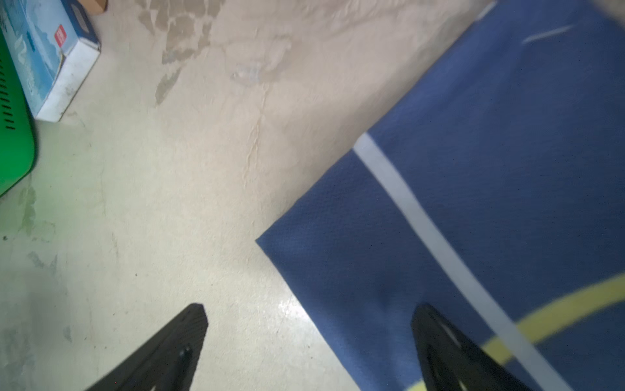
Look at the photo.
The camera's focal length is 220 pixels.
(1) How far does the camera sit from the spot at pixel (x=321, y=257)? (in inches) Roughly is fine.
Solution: Close to 5 inches.
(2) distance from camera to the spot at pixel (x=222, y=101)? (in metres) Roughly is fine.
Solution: That's 0.15 metres.
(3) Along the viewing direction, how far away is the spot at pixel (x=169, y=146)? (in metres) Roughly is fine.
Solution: About 0.17 metres from the camera.
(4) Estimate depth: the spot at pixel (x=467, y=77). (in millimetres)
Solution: Somewhere near 94 millimetres.
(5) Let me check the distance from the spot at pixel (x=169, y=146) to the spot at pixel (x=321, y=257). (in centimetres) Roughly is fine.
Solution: About 14 centimetres, straight-line.
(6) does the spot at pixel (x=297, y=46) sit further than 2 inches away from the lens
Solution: Yes
